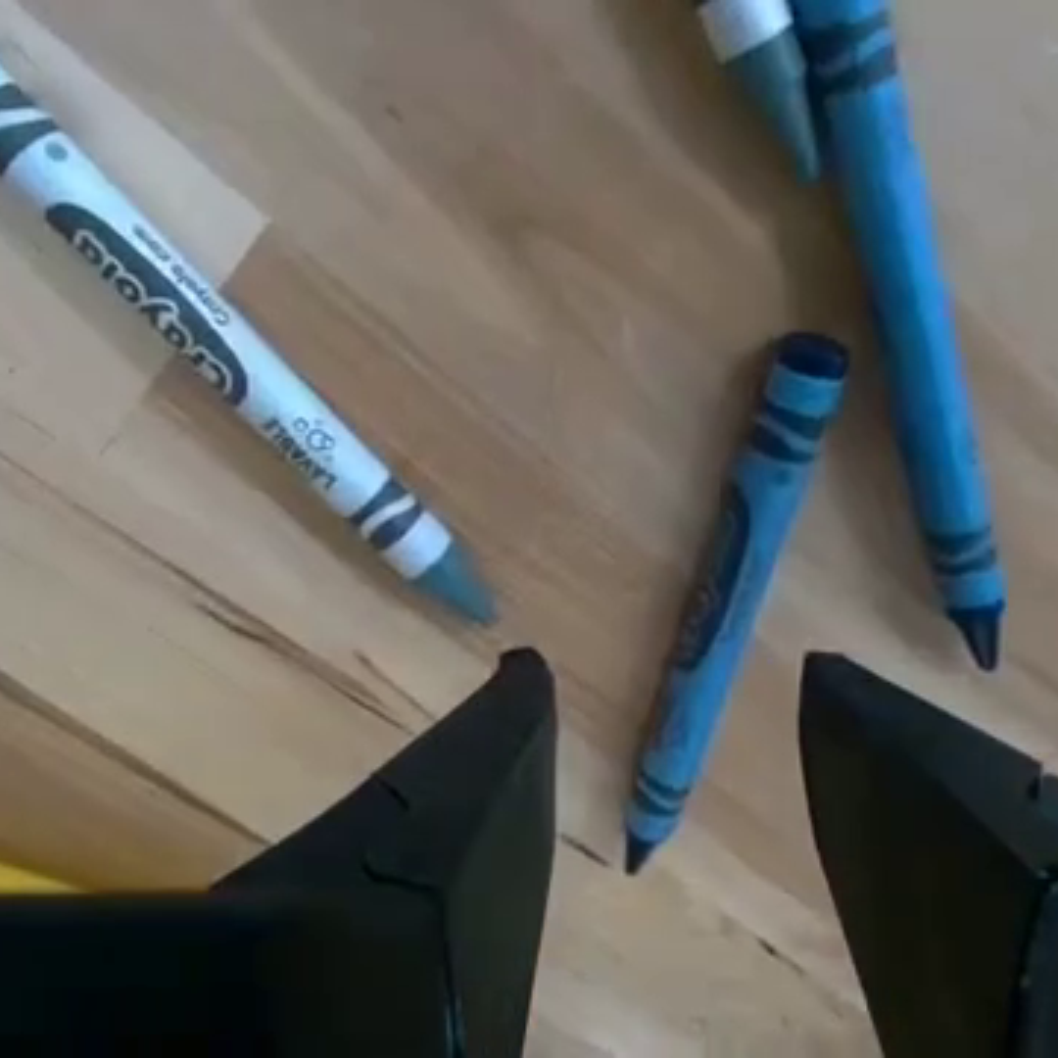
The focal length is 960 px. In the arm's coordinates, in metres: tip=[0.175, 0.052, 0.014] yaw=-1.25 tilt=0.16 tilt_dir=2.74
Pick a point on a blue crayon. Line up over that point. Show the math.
Blue crayon: at (718, 601)
Where the gripper would land: (699, 583)
Gap right in the image ≈ 0.003 m
Gap up in the image ≈ -0.003 m
Image right, in the arm's axes = (cos(yaw), sin(yaw)) = (cos(-1.25), sin(-1.25)) = (0.315, -0.949)
Image up, in the arm's axes = (-sin(yaw), cos(yaw)) = (0.949, 0.315)
Move = gap right * image right + gap up * image up = 0.003 * (0.315, -0.949) + (-0.003) * (0.949, 0.315) = (-0.002, -0.004) m
Goal = tip + move = (0.175, 0.052) + (-0.002, -0.004) = (0.173, 0.048) m
Length of the move = sqrt((-0.002)^2 + (-0.004)^2) = 0.004 m
Lined up before moving (within 0.02 m)? 0.004 < 0.02, so yes
